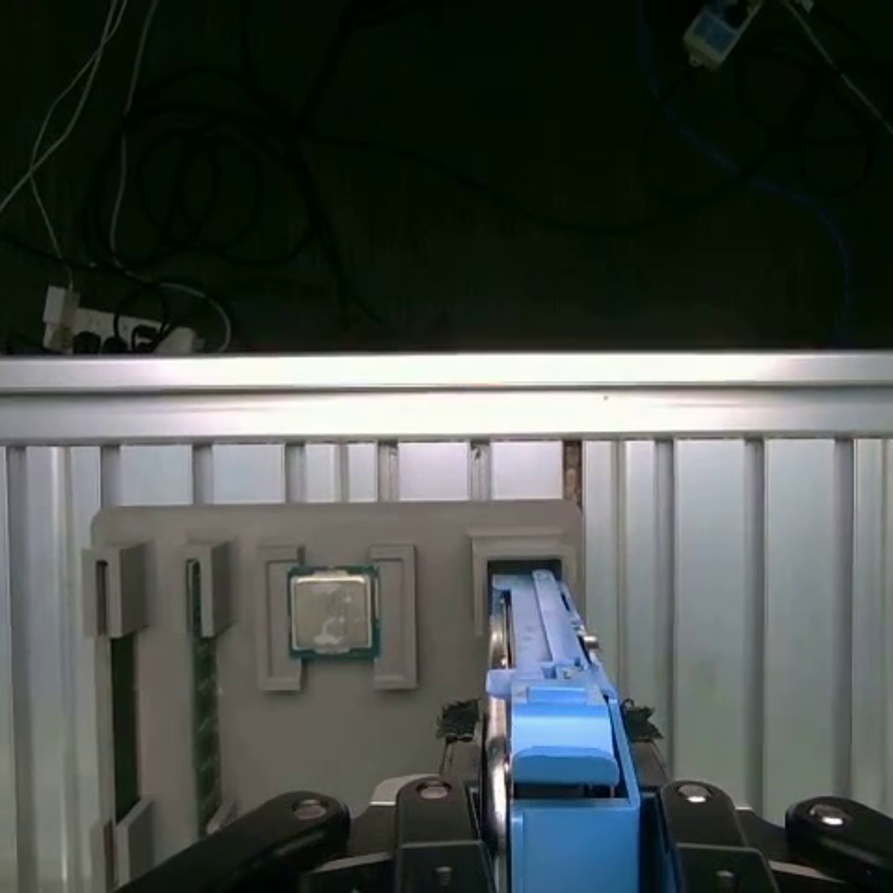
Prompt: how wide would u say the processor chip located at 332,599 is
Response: ~3.5 cm

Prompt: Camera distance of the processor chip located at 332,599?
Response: ~29.6 cm

